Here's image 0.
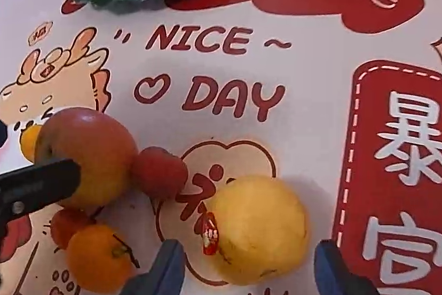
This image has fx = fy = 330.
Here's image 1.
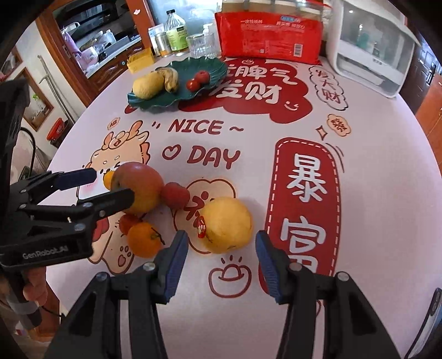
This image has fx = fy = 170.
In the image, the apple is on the left.
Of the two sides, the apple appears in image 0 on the left.
